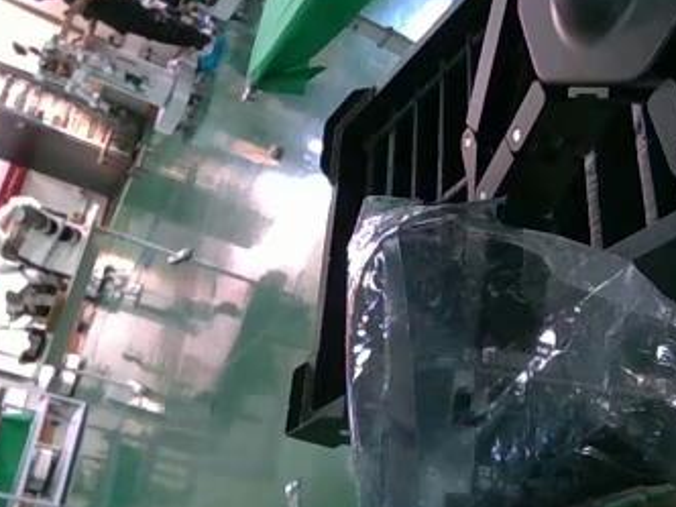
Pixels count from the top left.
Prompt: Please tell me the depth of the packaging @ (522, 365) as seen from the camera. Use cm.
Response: 16.4

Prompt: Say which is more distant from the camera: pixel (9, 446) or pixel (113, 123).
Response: pixel (113, 123)

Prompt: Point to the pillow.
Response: not in frame

